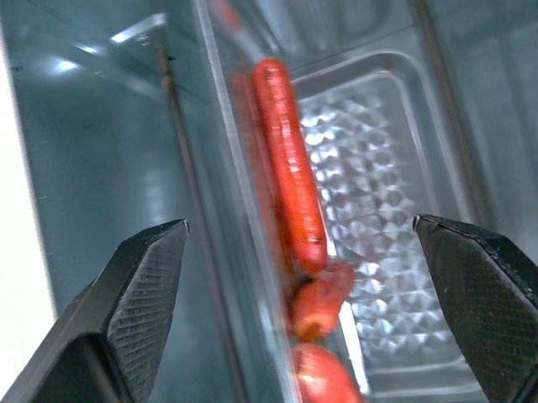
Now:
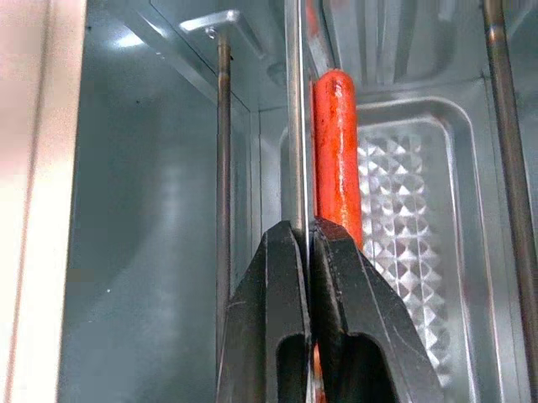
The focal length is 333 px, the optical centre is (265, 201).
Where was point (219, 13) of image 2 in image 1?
[147, 20]
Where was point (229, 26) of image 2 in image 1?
[161, 29]
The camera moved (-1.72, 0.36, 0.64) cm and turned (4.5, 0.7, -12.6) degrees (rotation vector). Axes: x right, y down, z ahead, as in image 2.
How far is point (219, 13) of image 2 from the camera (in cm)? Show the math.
In image 1: (147, 20)
Lens distortion: small
Without the rotation = (147, 20) rotated by (-4.5, -0.7, 12.6) degrees = (185, 31)
Shift in x = 185 - 219 = -34 px
Pixels from centre = 185 - 265 = -80 px
Depth = (focal length · move right - pixels from centre · move ahead) / shift = (333 · (-1.72) - (-80) · 0.64) / (-34) = (-572.76 - (-51.2)) / (-34) = -521.56 / (-34) = 15.3 cm
